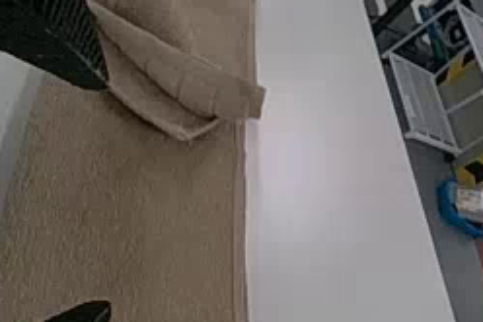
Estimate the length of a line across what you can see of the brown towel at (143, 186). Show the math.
Physical size ~ 16.0 cm
Opposite edges: (13, 181), (242, 190)
Size in the image = sqrt((242 - 13)**2 + (190 - 181)**2) = 229 px
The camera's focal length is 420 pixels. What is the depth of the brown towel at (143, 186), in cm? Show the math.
Distance = focal length * physical size / size in the image = 420 * 16.0 / 229 = 29.3 cm
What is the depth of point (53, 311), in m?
0.24
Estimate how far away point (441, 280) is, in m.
0.47
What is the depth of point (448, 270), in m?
1.90
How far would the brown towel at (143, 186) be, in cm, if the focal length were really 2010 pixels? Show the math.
Distance = focal length * physical size / size in the image = 2010 * 16.0 / 229 = 140.4 cm
